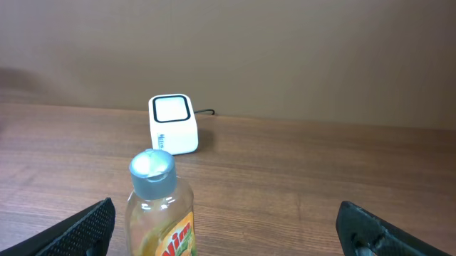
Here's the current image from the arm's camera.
What do the fingertips have to move, sideways, up/down and forward/back, to reach the yellow bottle? Answer in mm. Roughly is fine. Answer in a sentence.
Answer: It needs 47 mm left, 52 mm down and 50 mm forward.
